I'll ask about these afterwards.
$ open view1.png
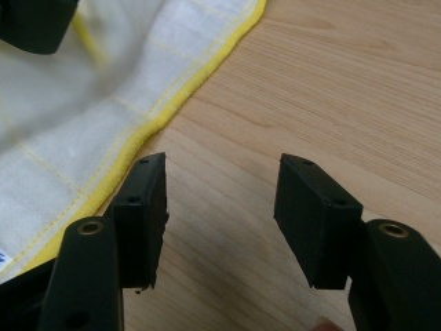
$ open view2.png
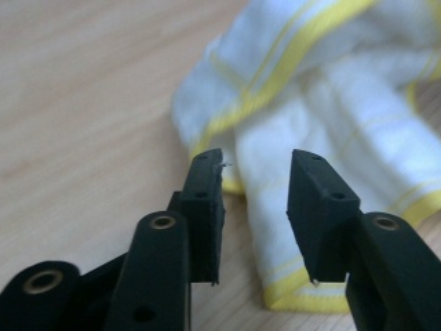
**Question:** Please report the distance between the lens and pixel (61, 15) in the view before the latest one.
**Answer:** Pixel (61, 15) in the view before the latest one lies at roughly 0.118 metres from the camera.

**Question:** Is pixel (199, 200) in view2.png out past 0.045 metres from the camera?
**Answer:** Yep

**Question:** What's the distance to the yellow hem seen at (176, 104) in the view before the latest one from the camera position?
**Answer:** As far as I can tell, the yellow hem seen at (176, 104) in the view before the latest one is 0.148 metres from the camera.

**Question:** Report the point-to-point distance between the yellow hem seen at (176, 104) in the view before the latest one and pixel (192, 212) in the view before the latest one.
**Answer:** A string stretched from the yellow hem seen at (176, 104) in the view before the latest one to pixel (192, 212) in the view before the latest one would measure 0.058 metres.

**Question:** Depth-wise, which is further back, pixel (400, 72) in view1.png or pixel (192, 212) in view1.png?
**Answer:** Between pixel (400, 72) in view1.png and pixel (192, 212) in view1.png, the one lying at greater depth is pixel (400, 72) in view1.png.

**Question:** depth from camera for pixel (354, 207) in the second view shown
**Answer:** Pixel (354, 207) in the second view shown has a depth from the camera of 0.070 metres.

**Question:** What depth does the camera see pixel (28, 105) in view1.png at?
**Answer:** Pixel (28, 105) in view1.png lies at roughly 0.140 metres from the camera.

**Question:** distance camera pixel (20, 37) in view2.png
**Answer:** Pixel (20, 37) in view2.png sits 0.239 metres from the camera.

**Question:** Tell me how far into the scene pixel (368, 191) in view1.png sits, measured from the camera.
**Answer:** Along the camera's viewing axis, pixel (368, 191) in view1.png is 0.134 metres out.

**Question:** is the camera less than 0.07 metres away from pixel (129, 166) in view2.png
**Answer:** Nope

